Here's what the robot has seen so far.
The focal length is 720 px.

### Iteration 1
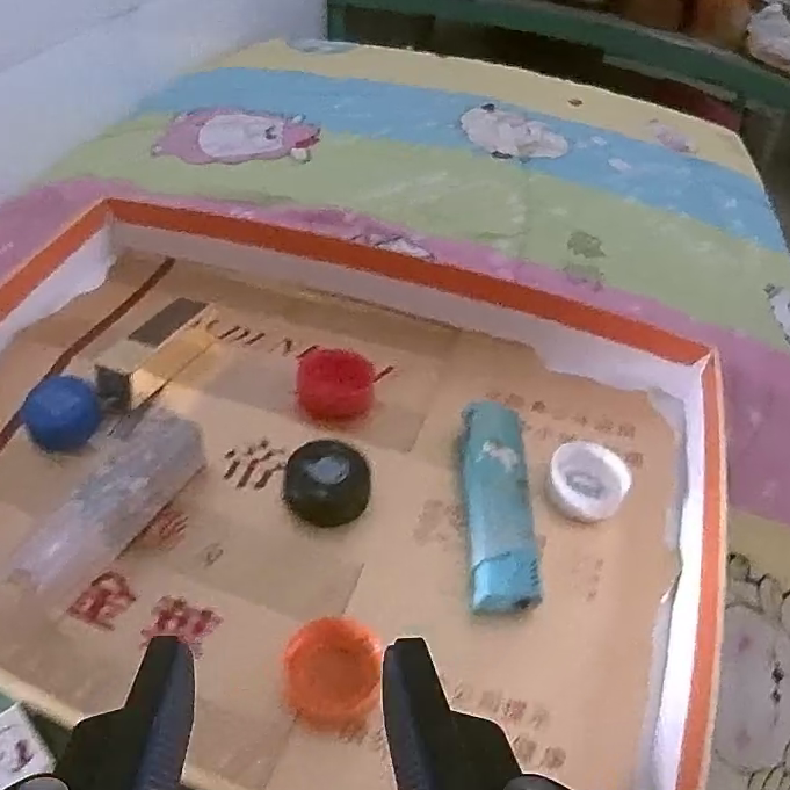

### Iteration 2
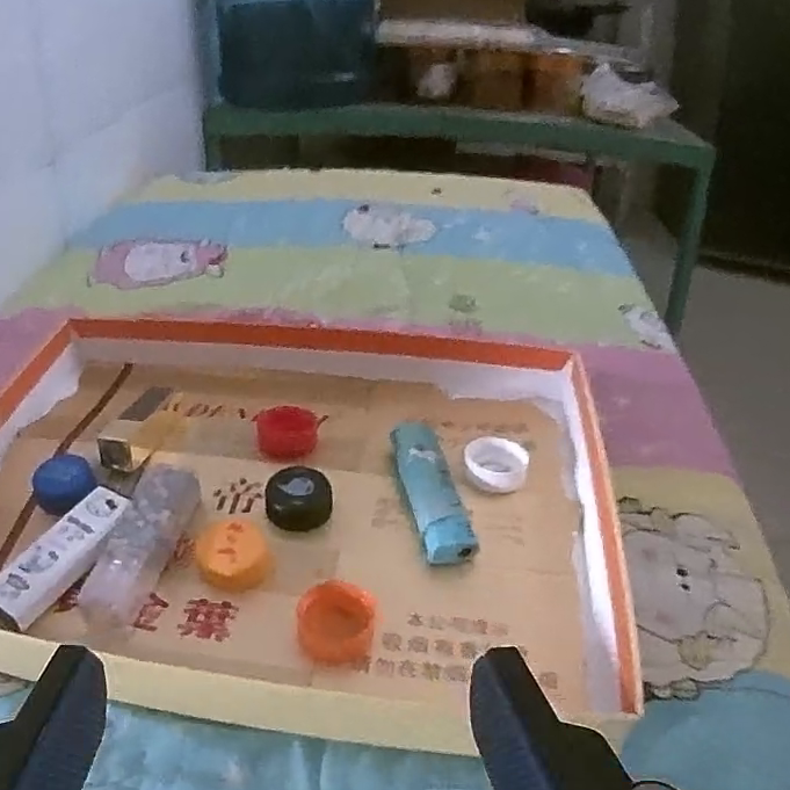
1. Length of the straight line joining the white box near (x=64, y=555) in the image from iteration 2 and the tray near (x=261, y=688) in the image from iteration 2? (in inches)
about 4.5 inches
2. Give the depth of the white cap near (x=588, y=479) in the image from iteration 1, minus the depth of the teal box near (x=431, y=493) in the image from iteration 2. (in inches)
-2.5 inches
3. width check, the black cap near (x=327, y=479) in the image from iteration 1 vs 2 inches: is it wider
no
